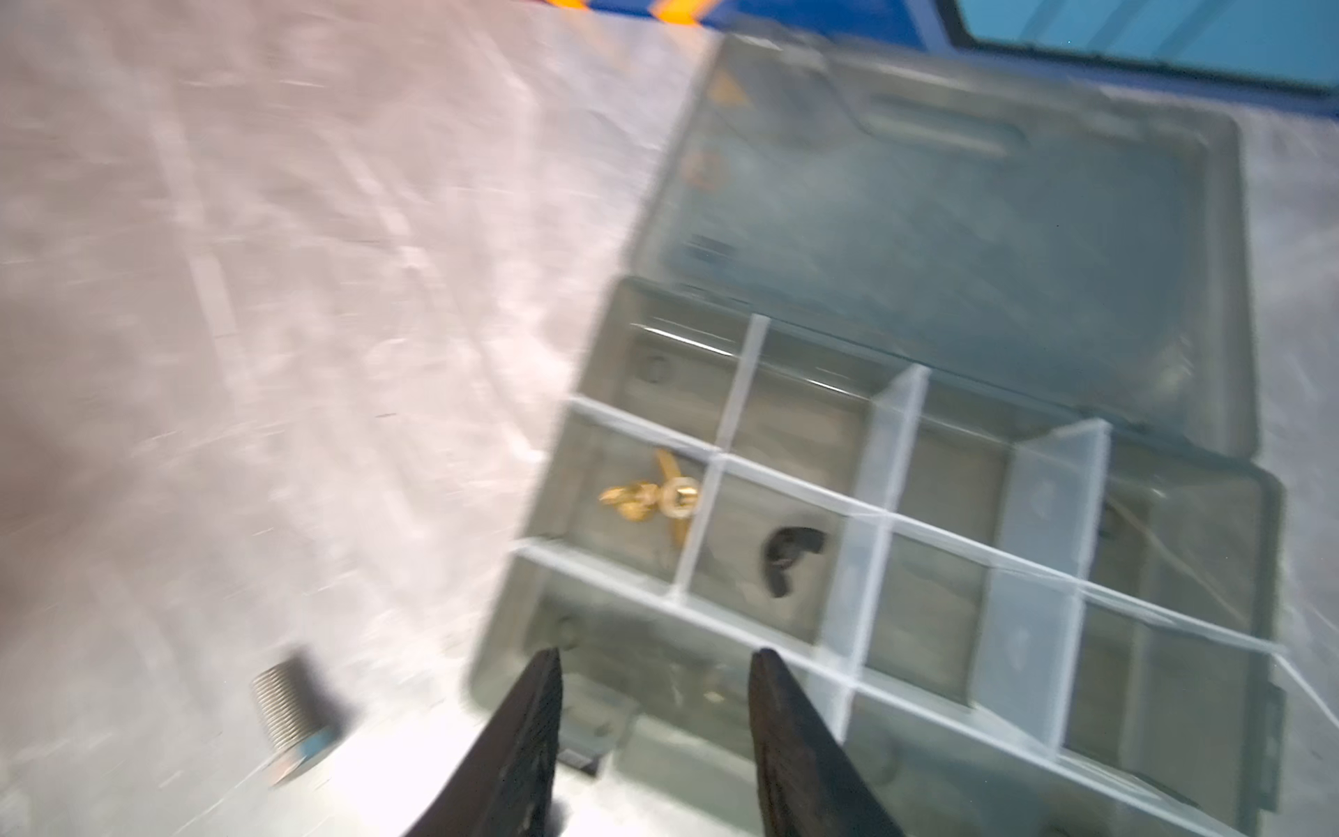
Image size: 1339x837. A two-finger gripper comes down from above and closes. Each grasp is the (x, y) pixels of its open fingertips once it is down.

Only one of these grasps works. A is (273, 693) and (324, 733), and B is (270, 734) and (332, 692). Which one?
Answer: B

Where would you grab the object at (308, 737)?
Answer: [[268, 732], [328, 692]]

